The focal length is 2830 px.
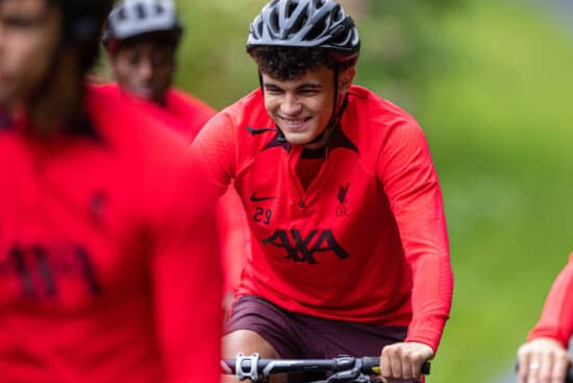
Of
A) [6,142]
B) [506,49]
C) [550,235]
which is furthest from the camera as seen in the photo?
[506,49]

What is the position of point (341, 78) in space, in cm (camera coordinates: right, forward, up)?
(23, 1169, 47)

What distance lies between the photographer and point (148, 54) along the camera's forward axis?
1711 cm

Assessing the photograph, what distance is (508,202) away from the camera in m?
37.6

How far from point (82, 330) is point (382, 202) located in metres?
4.96

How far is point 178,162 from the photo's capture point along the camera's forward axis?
22.2 feet

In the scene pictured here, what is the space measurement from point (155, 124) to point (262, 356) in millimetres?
4699

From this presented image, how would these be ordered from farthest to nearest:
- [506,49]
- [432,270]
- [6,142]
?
[506,49]
[432,270]
[6,142]

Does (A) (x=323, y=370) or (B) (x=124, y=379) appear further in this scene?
(A) (x=323, y=370)

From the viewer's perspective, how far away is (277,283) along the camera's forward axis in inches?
477

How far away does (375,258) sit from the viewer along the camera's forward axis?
466 inches

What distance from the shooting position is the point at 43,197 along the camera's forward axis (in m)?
6.67

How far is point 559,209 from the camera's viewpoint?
37.4 metres

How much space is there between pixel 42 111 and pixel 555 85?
5732 centimetres

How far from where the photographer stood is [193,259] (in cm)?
672

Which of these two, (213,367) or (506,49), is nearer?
(213,367)

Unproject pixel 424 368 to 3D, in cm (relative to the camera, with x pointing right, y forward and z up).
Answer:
(49, 1011, -63)

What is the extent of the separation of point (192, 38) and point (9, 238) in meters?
23.7

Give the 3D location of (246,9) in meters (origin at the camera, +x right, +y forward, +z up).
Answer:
(-0.44, 30.95, 1.98)

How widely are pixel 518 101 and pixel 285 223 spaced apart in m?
46.6

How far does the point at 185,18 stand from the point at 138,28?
13170mm

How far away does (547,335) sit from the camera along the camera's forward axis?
828cm

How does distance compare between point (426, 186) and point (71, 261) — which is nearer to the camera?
point (71, 261)
